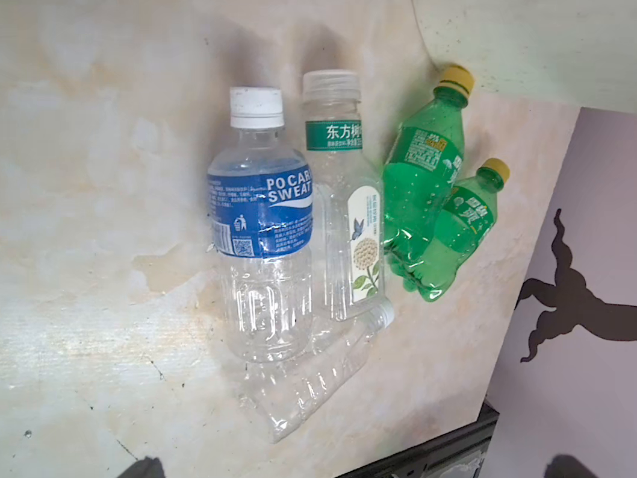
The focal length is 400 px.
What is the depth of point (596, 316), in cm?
63.5
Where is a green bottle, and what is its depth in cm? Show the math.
Pixel: (467, 216)
Edges: (419, 292), (501, 161)
Span in pixels = √((501 - 419)² + (292 - 161)²) = 155 px
Real span ≈ 16.2 cm
Distance = focal length × real span / span in pixels = 400 × 16.2 / 155 = 41.8 cm
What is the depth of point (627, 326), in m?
0.60
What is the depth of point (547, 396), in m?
0.68
